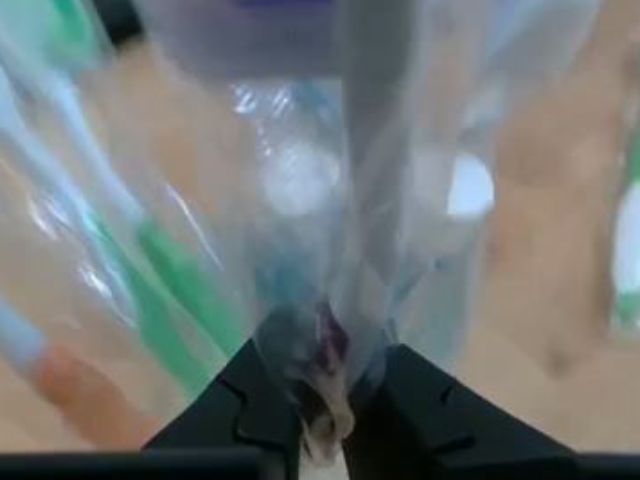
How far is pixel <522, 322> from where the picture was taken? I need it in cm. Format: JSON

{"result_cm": 24.1}

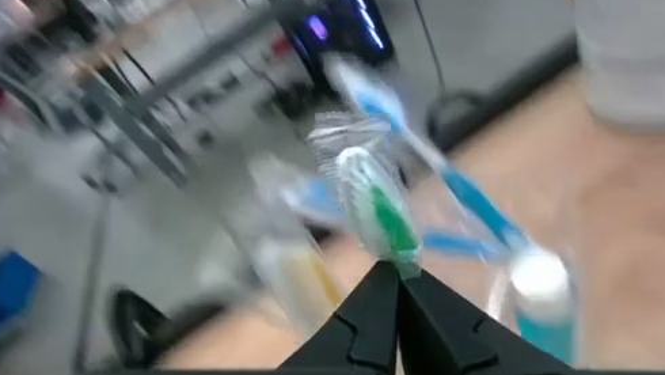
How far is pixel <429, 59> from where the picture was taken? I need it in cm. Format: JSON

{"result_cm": 230.0}

